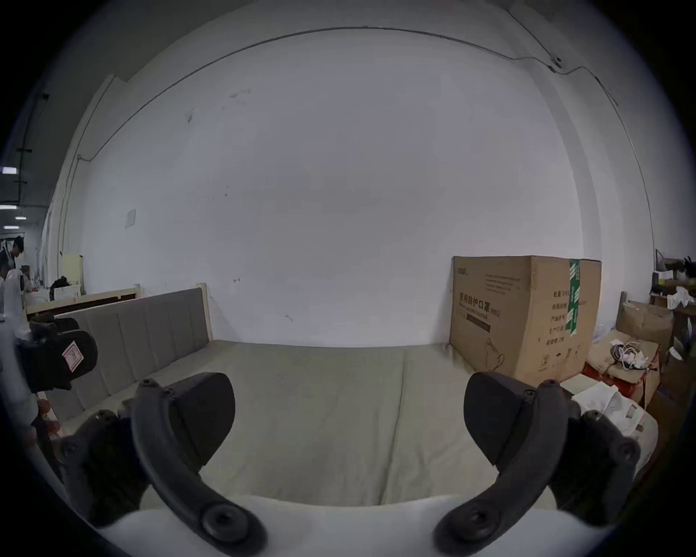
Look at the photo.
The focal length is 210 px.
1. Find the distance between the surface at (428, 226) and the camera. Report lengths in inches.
41.5 inches
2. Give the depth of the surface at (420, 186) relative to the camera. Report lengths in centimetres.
103.2 centimetres
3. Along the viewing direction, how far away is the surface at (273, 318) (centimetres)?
114.8 centimetres
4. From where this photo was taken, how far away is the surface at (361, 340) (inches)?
44.3 inches
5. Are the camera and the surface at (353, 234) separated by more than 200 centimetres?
no
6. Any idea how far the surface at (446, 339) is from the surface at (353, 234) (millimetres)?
811 millimetres
